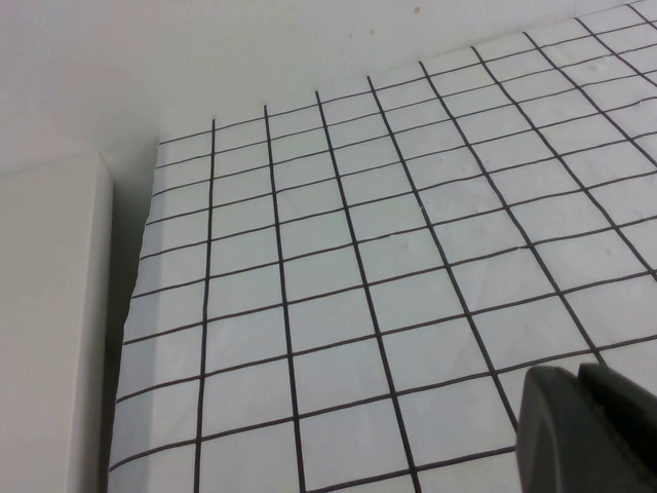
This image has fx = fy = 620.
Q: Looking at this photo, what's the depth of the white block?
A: 393 millimeters
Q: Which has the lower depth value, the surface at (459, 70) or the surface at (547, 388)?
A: the surface at (547, 388)
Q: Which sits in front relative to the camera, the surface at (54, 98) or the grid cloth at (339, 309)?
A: the grid cloth at (339, 309)
